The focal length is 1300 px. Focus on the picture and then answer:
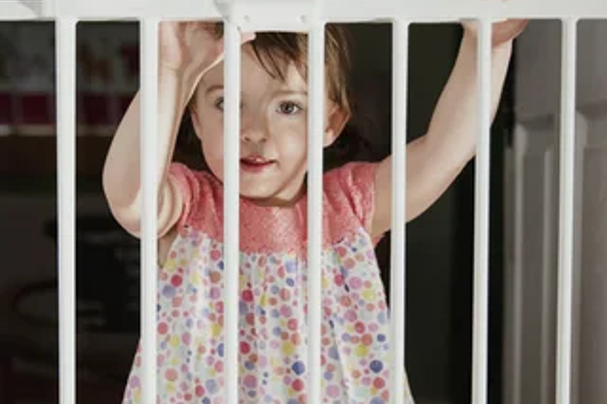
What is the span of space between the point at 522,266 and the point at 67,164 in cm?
90

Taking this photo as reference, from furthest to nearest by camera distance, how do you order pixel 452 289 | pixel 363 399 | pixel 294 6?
pixel 452 289, pixel 363 399, pixel 294 6

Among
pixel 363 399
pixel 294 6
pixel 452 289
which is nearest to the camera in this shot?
pixel 294 6

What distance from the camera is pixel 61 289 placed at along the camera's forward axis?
3.30 ft

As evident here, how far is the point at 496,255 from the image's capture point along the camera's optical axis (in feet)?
6.32

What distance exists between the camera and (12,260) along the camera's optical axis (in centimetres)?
195

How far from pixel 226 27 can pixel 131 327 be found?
1017 millimetres

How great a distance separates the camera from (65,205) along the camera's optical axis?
100 cm

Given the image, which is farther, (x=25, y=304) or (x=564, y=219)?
(x=25, y=304)

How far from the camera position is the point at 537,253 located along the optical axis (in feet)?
5.55

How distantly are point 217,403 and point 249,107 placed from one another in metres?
0.29

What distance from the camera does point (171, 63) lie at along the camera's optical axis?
113 cm

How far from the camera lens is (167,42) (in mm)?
1123

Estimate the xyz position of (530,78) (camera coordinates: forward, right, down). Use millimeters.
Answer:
(1742, 300, -163)

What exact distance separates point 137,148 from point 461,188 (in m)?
0.88

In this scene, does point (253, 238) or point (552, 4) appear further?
point (253, 238)

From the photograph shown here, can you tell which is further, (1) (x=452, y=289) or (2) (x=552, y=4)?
(1) (x=452, y=289)

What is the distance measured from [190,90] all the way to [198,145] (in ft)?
1.99

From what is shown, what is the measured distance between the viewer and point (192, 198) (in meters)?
1.29

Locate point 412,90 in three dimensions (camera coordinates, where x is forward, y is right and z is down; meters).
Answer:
(1.92, 0.16, -0.16)

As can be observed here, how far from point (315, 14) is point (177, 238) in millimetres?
374

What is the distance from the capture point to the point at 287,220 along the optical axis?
126 centimetres

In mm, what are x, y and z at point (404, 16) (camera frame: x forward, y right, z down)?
(991, 76, -140)
